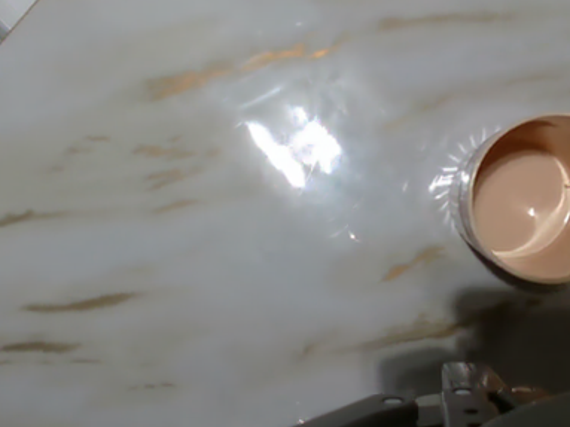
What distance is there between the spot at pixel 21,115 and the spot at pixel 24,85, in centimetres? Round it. About 2 cm.
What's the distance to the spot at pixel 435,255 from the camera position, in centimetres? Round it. About 42 cm.
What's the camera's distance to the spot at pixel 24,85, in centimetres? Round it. About 45 cm.
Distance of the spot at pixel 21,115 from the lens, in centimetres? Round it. About 45 cm.
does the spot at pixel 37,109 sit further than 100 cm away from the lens No.
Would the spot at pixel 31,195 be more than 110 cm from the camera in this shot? No.
